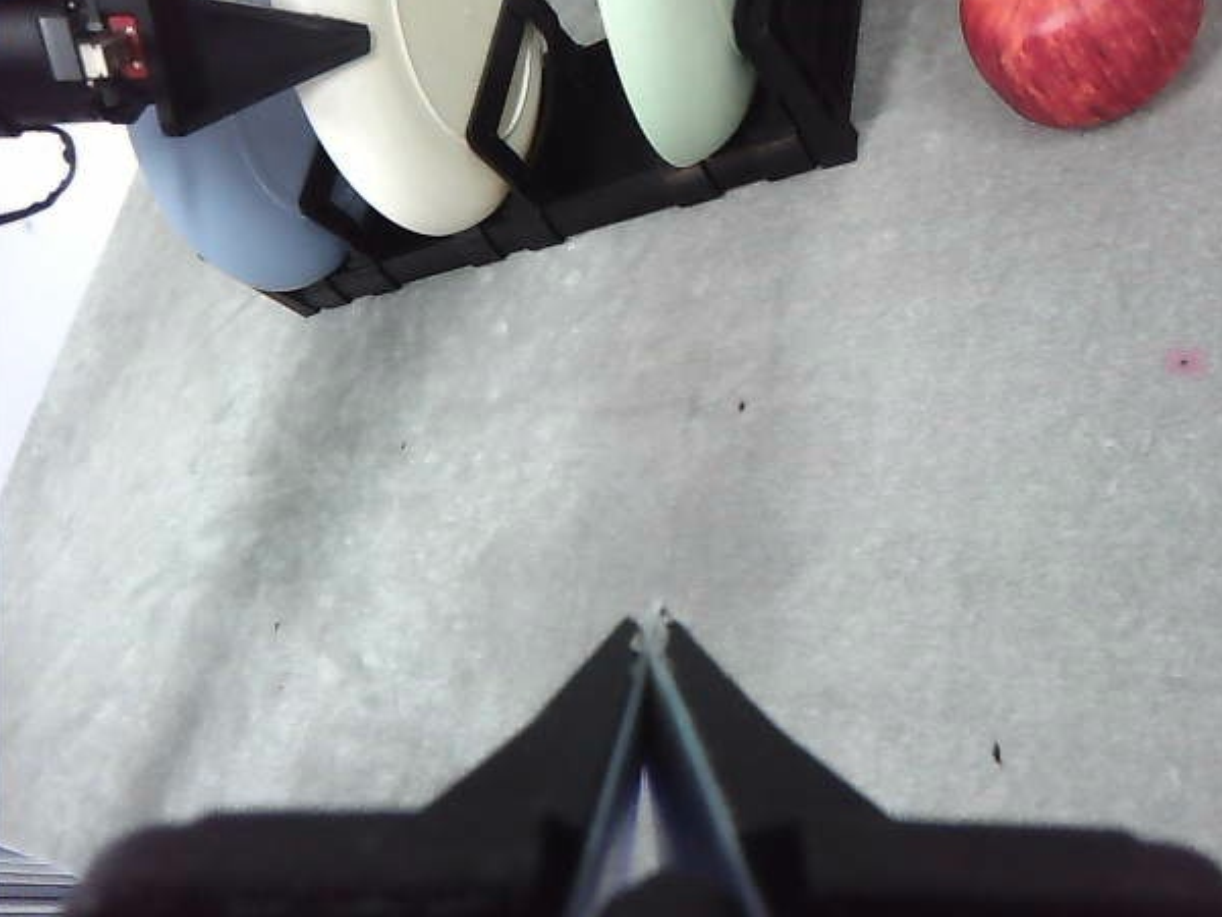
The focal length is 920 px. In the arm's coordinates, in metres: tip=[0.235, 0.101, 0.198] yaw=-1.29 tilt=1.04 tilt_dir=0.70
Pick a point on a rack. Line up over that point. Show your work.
Rack: at (603, 168)
Going straight down, the gripper lands at: (1017, 828)
Offset right in the image ≈ -0.136 m
Offset up in the image ≈ 0.321 m
Image right, in the arm's axes = (cos(yaw), sin(yaw)) = (cos(-1.29), sin(-1.29)) = (0.277, -0.961)
Image up, in the arm's axes = (-sin(yaw), cos(yaw)) = (0.961, 0.277)
Move = offset right × image right + offset up × image up = -0.136 × (0.277, -0.961) + 0.321 × (0.961, 0.277) = (0.271, 0.220) m
Goal = tip + move = (0.235, 0.101) + (0.271, 0.220) = (0.506, 0.321) m
Distance to move = √(0.271² + 0.220²) = 0.349 m
Lined up already (within 0.02 m)? 0.349 ≥ 0.02, so no
